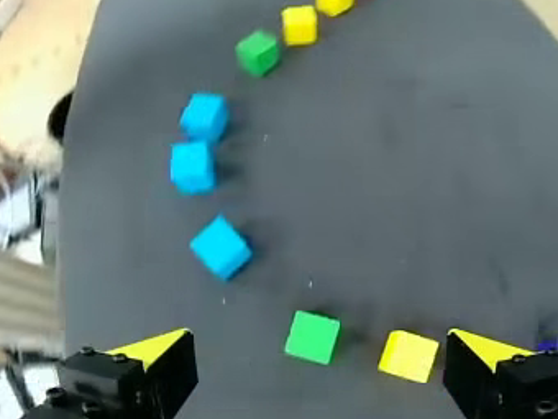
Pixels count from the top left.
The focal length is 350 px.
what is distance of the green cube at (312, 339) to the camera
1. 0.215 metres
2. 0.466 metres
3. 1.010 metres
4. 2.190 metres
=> 1. 0.215 metres
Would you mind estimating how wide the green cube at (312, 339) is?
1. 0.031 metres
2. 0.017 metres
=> 1. 0.031 metres
